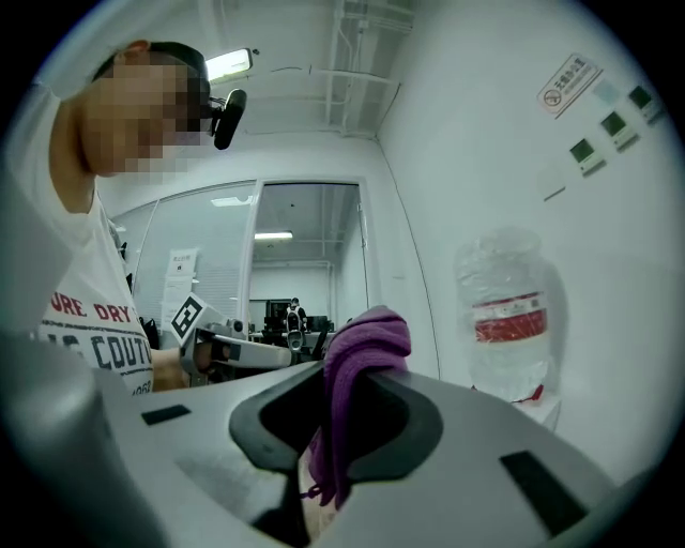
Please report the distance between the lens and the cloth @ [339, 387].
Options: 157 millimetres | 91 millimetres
91 millimetres

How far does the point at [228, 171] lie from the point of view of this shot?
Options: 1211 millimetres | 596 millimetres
1211 millimetres

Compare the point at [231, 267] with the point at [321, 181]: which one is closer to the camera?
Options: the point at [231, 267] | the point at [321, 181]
the point at [231, 267]

